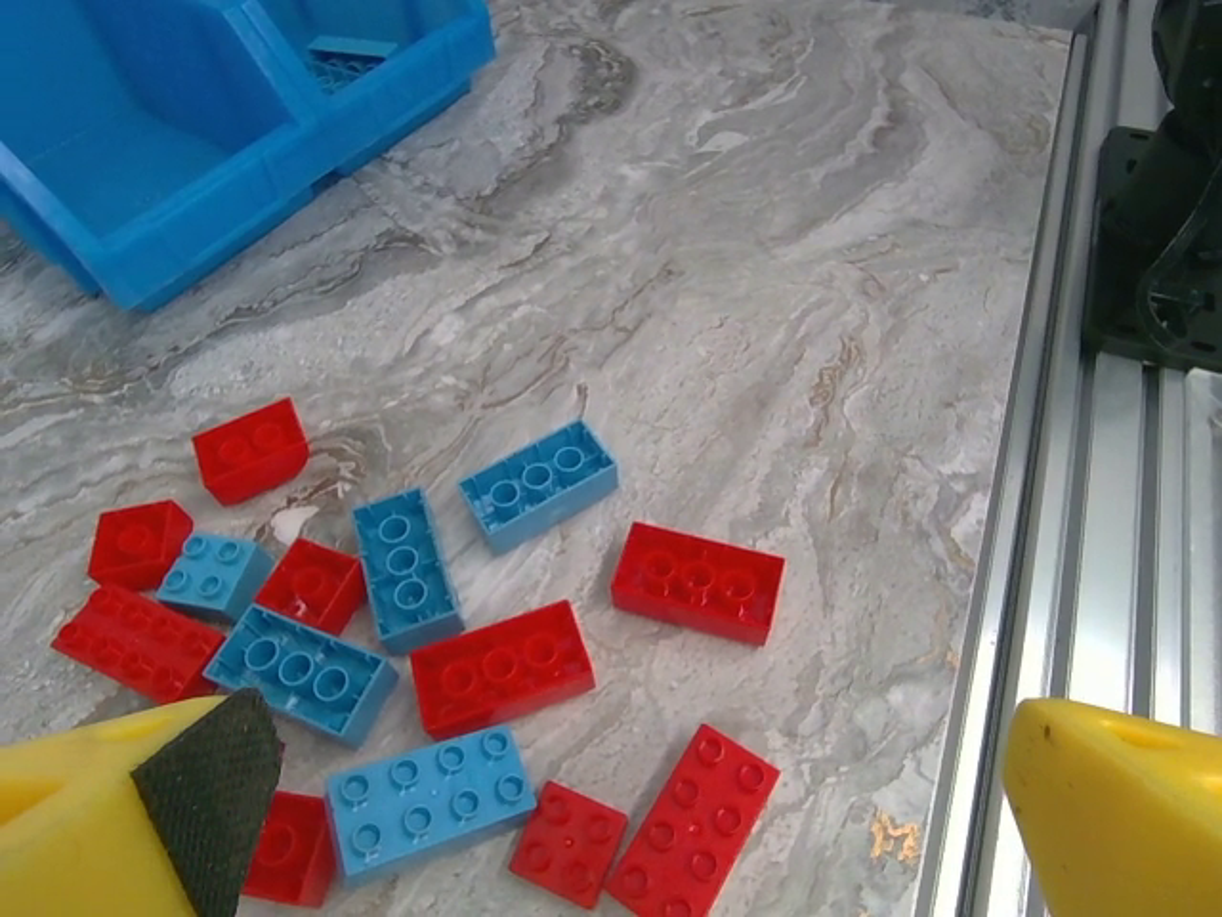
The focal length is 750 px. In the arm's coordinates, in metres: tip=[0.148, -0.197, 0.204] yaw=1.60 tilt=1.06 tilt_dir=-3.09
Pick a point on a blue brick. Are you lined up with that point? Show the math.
Blue brick: pixel (440, 797)
Going straight down, the gripper lands at: (663, 892)
Offset right in the image ~ -0.073 m
Offset up in the image ~ 0.026 m
Image right, in the arm's axes = (cos(yaw), sin(yaw)) = (cos(1.60), sin(1.60)) = (-0.029, 1.000)
Image up, in the arm's axes = (-sin(yaw), cos(yaw)) = (-1.000, -0.029)
Move = offset right * image right + offset up * image up = -0.073 * (-0.029, 1.000) + 0.026 * (-1.000, -0.029) = (-0.024, -0.074) m
New position = tip + move = (0.148, -0.197) + (-0.024, -0.074) = (0.124, -0.271) m
Length of the move = sqrt((-0.024)**2 + (-0.074)**2) = 0.078 m
Lined up (within 0.02 m)? 0.078 >= 0.02, so no
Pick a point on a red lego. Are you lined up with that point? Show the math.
Red lego: pixel (684, 849)
Going straight down, the gripper lands at: (663, 892)
Offset right in the image ~ 0.007 m
Offset up in the image ~ 0.013 m
Image right, in the arm's axes = (cos(yaw), sin(yaw)) = (cos(1.60), sin(1.60)) = (-0.029, 1.000)
Image up, in the arm's axes = (-sin(yaw), cos(yaw)) = (-1.000, -0.029)
Move = offset right * image right + offset up * image up = 0.007 * (-0.029, 1.000) + 0.013 * (-1.000, -0.029) = (-0.013, 0.007) m
New position = tip + move = (0.148, -0.197) + (-0.013, 0.007) = (0.135, -0.190) m
Length of the move = sqrt((-0.013)**2 + 0.007**2) = 0.015 m
Lined up (within 0.02 m)? 0.015 < 0.02, so yes
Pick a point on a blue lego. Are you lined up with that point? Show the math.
Blue lego: pixel (562, 472)
Going straight down, the gripper lands at: (663, 892)
Offset right in the image ~ -0.039 m
Offset up in the image ~ 0.160 m
Image right, in the arm's axes = (cos(yaw), sin(yaw)) = (cos(1.60), sin(1.60)) = (-0.029, 1.000)
Image up, in the arm's axes = (-sin(yaw), cos(yaw)) = (-1.000, -0.029)
Move = offset right * image right + offset up * image up = -0.039 * (-0.029, 1.000) + 0.160 * (-1.000, -0.029) = (-0.159, -0.044) m
New position = tip + move = (0.148, -0.197) + (-0.159, -0.044) = (-0.011, -0.241) m
Length of the move = sqrt((-0.159)**2 + (-0.044)**2) = 0.165 m
Lined up (within 0.02 m)? 0.165 >= 0.02, so no
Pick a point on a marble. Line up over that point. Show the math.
Marble: pixel (728, 234)
Going straight down, the gripper lands at: (663, 892)
Offset right in the image ~ 0.049 m
Offset up in the image ~ 0.343 m
Image right, in the arm's axes = (cos(yaw), sin(yaw)) = (cos(1.60), sin(1.60)) = (-0.029, 1.000)
Image up, in the arm's axes = (-sin(yaw), cos(yaw)) = (-1.000, -0.029)
Move = offset right * image right + offset up * image up = 0.049 * (-0.029, 1.000) + 0.343 * (-1.000, -0.029) = (-0.344, 0.039) m
New position = tip + move = (0.148, -0.197) + (-0.344, 0.039) = (-0.196, -0.158) m
Length of the move = sqrt((-0.344)**2 + 0.039**2) = 0.346 m
Lined up to begin with (within 0.02 m)? 0.346 >= 0.02, so no
